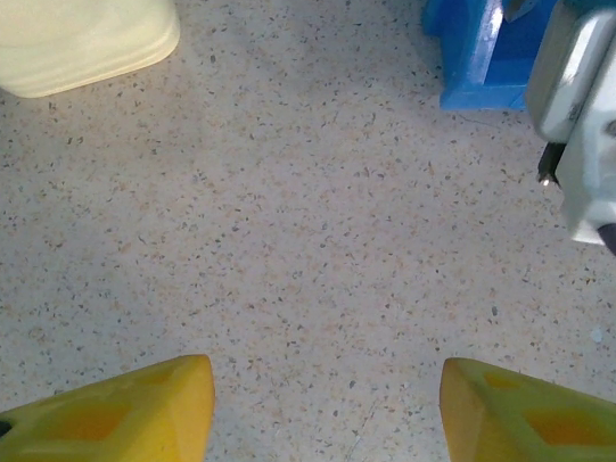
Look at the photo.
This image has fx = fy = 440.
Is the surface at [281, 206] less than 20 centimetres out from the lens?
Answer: No
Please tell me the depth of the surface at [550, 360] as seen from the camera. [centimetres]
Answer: 25.9 centimetres
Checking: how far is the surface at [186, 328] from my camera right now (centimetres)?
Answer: 26.0 centimetres
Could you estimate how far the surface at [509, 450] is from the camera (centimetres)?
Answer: 6.1 centimetres
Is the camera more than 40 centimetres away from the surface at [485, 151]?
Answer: No
